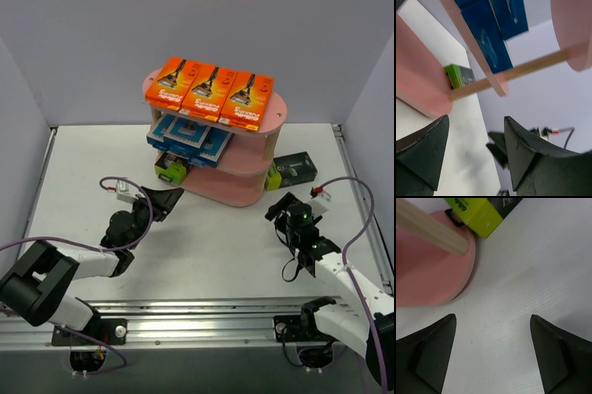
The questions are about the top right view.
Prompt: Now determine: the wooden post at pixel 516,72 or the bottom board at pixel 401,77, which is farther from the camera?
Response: The wooden post

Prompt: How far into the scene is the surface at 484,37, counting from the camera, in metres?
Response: 0.192 m

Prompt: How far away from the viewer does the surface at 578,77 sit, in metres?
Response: 0.737 m

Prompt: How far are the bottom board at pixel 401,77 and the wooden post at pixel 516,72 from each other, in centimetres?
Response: 25.3 cm

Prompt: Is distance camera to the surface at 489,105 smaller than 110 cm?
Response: Yes

